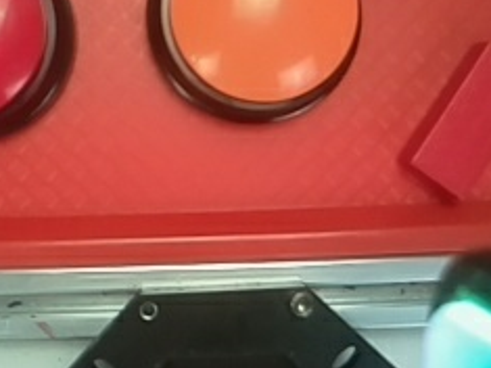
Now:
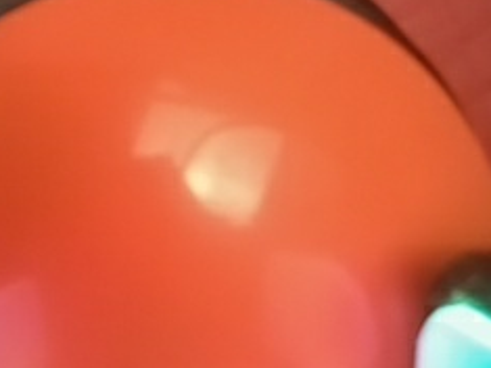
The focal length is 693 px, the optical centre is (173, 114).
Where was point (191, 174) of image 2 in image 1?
out of view
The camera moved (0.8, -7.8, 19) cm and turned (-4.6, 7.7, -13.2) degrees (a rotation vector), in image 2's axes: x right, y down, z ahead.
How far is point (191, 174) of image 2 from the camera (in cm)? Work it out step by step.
In image 1: out of view, so can't triangulate
Depth ≈ 6.9 cm
